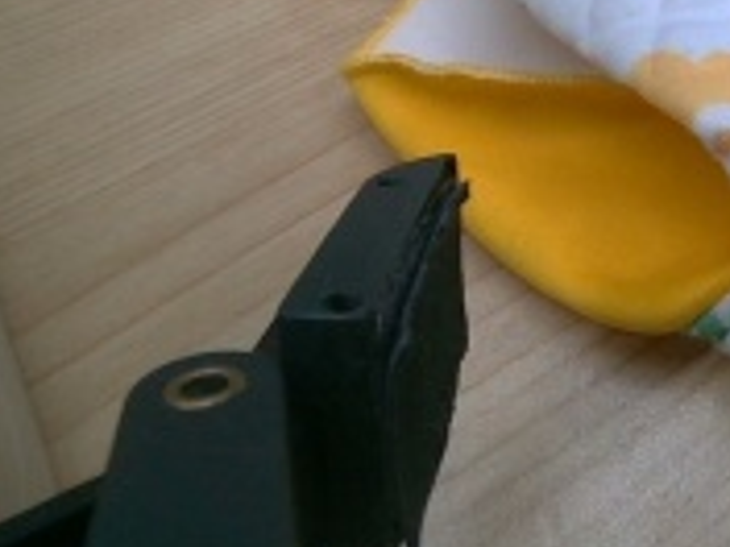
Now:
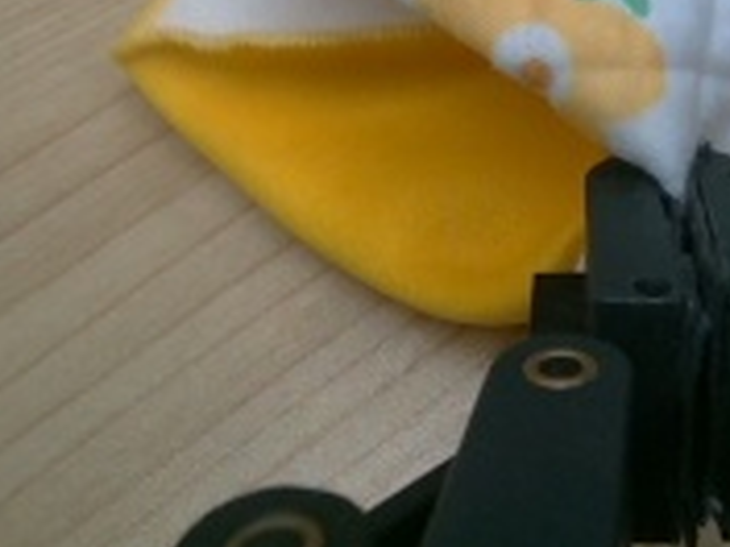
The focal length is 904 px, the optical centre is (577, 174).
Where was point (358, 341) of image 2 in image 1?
[549, 357]
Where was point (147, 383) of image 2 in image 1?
hidden
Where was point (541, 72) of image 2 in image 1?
out of view
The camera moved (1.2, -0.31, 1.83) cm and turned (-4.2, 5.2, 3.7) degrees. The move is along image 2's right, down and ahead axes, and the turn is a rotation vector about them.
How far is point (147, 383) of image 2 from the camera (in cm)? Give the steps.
Same point in image 1: hidden, so can't triangulate
Depth by eye ≈ 12.1 cm
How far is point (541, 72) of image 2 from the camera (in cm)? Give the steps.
Same point in image 1: out of view, so can't triangulate
Depth by eye ≈ 8.8 cm
